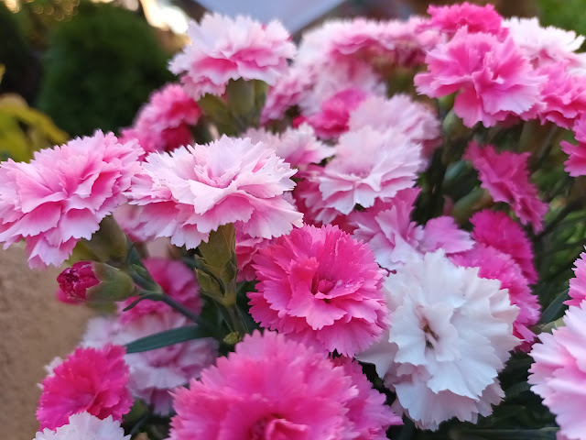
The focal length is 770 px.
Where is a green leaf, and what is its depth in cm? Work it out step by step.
Position in the image: (166, 338)
Opposite edges: (126, 348), (205, 332)
Apparent span = sqrt((205 - 126)^2 + (348 - 332)^2) = 81 px
Physical span ≈ 2.9 cm
Distance = focal length * physical span / apparent span = 770 * 2.9 / 81 = 27.6 cm
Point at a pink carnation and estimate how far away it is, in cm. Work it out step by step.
Position in the image: (215, 191)
Opposite edges: (129, 194), (294, 185)
Apparent span = sqrt((294 - 129)^2 + (194 - 185)^2) = 165 px
Physical span ≈ 4.7 cm
Distance = focal length * physical span / apparent span = 770 * 4.7 / 165 = 21.9 cm
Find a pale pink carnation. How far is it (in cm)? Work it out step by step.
Position in the image: (443, 340)
Opposite edges: (436, 428), (443, 254)
Apparent span = sqrt((443 - 436)^2 + (428 - 254)^2) = 174 px
Physical span ≈ 5.3 cm
Distance = focal length * physical span / apparent span = 770 * 5.3 / 174 = 23.5 cm
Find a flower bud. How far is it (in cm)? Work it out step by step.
Position in the image: (94, 282)
Opposite edges: (57, 280), (134, 285)
Apparent span = sqrt((134 - 57)^2 + (285 - 280)^2) = 77 px
Physical span ≈ 2.4 cm
Distance = focal length * physical span / apparent span = 770 * 2.4 / 77 = 24.0 cm
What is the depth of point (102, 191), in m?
0.226
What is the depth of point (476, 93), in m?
0.275
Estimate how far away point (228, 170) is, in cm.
22.2
